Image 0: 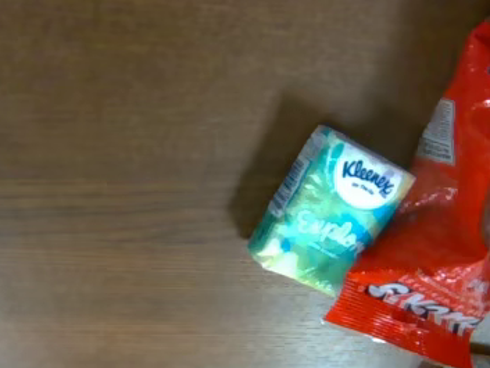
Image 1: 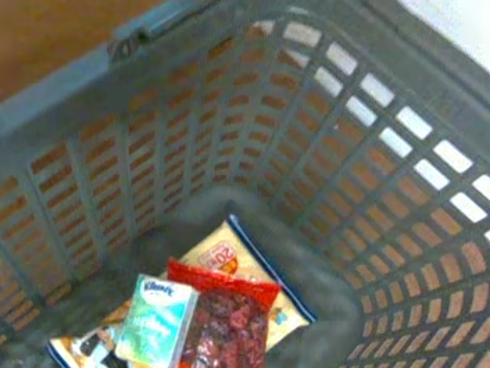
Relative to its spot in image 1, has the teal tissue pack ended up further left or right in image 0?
right
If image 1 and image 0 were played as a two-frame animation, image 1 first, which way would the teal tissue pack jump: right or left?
right
